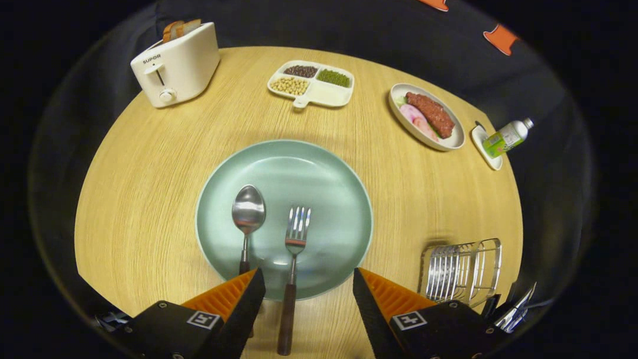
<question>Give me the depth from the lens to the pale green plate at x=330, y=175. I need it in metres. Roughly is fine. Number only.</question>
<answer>0.26</answer>
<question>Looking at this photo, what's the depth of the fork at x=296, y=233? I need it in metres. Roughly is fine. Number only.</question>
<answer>0.22</answer>
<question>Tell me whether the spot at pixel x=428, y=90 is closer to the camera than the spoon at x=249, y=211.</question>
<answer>Nope</answer>
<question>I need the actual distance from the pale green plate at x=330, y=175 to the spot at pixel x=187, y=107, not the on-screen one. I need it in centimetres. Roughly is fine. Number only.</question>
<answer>31</answer>
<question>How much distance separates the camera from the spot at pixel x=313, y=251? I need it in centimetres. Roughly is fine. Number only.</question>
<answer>22</answer>
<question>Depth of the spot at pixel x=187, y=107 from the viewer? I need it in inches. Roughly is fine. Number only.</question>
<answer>11</answer>
